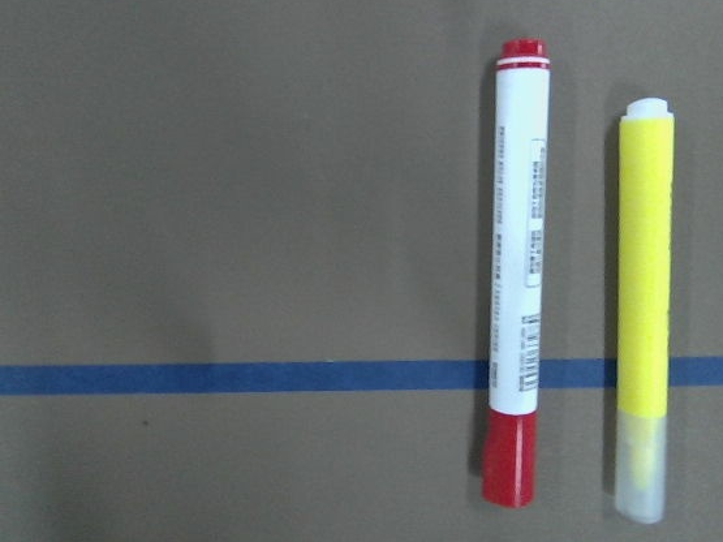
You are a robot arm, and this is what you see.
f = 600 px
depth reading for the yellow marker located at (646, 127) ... 17.7 cm.
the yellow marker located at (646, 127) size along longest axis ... 13.2 cm.
